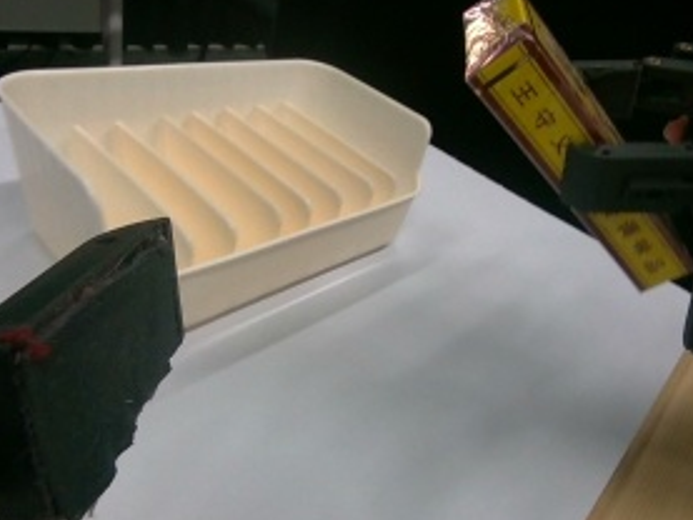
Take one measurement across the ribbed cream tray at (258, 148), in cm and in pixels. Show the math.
Physical size ≈ 23.8 cm
Opposite edges: (28, 202), (418, 184)
Apparent size = √((418 − 28)² + (202 − 184)²) = 390 px
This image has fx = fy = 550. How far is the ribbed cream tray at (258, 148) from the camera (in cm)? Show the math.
Distance = focal length × physical size ÷ apparent size = 550 × 23.8 ÷ 390 = 33.6 cm
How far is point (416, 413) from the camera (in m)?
0.286
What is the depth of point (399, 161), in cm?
39.7
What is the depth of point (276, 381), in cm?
27.9
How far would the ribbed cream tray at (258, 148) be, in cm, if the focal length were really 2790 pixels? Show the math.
Distance = focal length × physical size ÷ apparent size = 2790 × 23.8 ÷ 390 = 170.3 cm
